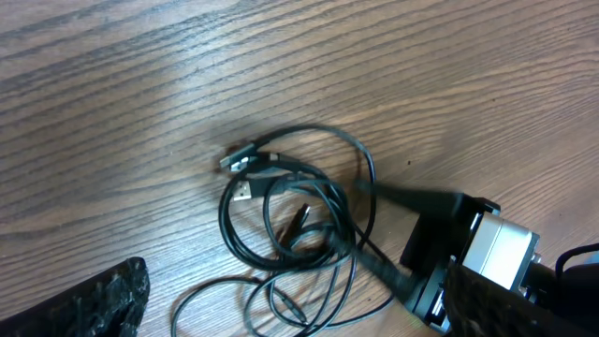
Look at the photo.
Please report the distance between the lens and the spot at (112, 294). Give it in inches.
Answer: I'd estimate 3.0 in.
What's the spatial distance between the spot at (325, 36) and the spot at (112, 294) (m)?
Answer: My estimate is 0.221 m.
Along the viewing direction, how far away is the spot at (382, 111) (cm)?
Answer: Close to 28.2 cm.
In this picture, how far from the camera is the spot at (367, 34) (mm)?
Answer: It's roughly 252 mm from the lens.
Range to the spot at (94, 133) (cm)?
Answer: It's 19.2 cm away.
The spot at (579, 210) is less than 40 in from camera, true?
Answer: yes
